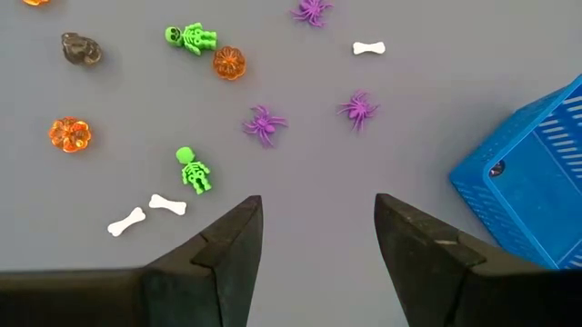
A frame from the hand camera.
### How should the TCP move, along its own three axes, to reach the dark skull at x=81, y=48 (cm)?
15.0 cm left, then 6.0 cm up, then 11.3 cm forward

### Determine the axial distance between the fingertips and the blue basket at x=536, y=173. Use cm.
13.6 cm

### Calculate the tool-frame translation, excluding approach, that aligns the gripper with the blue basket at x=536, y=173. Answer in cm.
20.1 cm right, then 3.9 cm down

